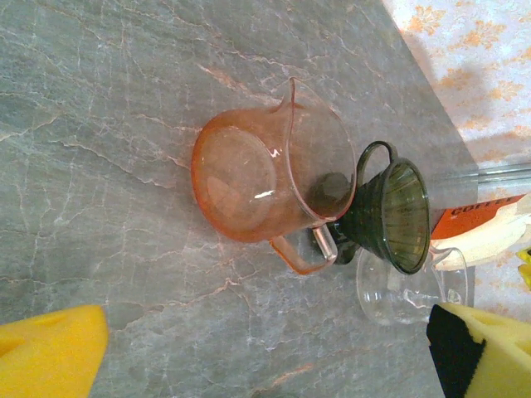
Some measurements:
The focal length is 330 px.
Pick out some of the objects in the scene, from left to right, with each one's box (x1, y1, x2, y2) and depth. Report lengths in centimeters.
- orange glass pitcher: [192, 78, 356, 274], 23.4 cm
- dark green coffee dripper: [327, 141, 431, 274], 34.0 cm

